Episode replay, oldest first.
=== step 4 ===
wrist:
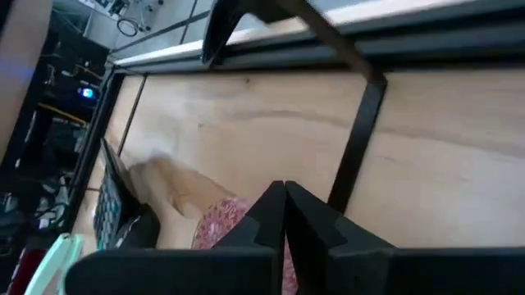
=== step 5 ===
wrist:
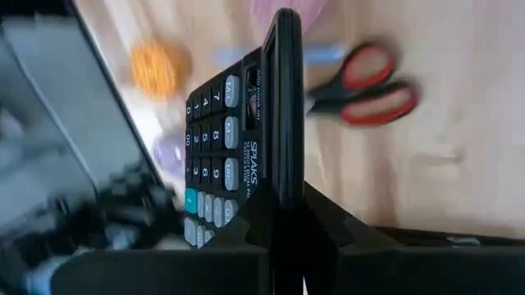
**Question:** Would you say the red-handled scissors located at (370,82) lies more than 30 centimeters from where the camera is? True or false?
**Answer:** False

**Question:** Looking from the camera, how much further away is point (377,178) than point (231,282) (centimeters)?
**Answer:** 22.2 centimeters

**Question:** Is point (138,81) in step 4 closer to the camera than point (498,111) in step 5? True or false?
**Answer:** False

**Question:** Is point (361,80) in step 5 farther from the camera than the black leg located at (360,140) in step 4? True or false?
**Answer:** True

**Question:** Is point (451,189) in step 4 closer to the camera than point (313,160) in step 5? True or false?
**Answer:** True

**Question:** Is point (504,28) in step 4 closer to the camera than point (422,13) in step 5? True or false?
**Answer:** True

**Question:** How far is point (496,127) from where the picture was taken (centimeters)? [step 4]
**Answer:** 9.5 centimeters

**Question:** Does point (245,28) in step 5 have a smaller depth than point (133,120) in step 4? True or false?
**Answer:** True

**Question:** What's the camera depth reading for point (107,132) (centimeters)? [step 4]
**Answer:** 56.5 centimeters

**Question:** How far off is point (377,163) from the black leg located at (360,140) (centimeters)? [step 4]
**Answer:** 1.5 centimeters

